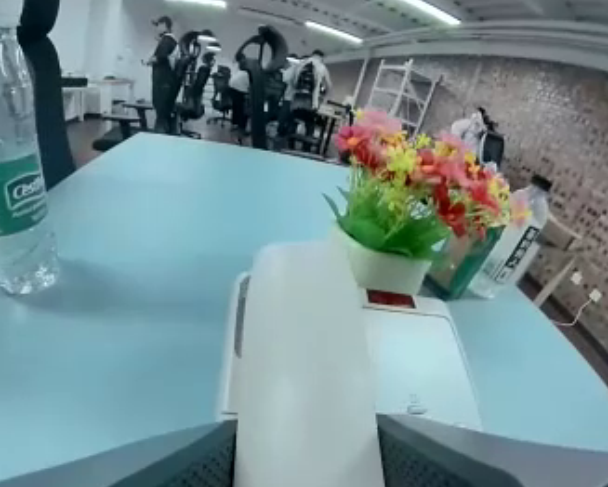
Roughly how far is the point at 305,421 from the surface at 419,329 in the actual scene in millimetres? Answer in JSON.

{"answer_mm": 115}

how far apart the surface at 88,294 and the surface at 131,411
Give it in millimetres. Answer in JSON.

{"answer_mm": 125}

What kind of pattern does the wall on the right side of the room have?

A brick-like pattern

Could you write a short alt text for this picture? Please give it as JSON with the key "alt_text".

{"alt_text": "A robot gripper's view of a light blue table with potted flowers and plastic bottles, with people and office chairs in the background."}

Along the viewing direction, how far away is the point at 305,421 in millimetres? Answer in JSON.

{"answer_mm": 90}

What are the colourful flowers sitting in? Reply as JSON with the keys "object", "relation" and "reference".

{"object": "flowers", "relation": "in", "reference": "white pot"}

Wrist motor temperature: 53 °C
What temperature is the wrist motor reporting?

The wrist motor is reporting 53 °C.

